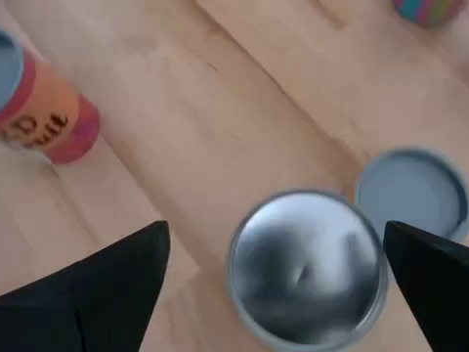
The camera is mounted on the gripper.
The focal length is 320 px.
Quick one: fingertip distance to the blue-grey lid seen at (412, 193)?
11.1 cm.

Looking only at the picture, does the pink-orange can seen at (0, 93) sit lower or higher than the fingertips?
Higher.

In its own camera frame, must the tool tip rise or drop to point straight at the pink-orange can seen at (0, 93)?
Up.

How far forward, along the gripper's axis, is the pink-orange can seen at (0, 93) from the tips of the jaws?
9.2 cm.

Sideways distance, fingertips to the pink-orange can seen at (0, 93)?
Left: 15.6 cm.

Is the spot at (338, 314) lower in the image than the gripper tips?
Yes.

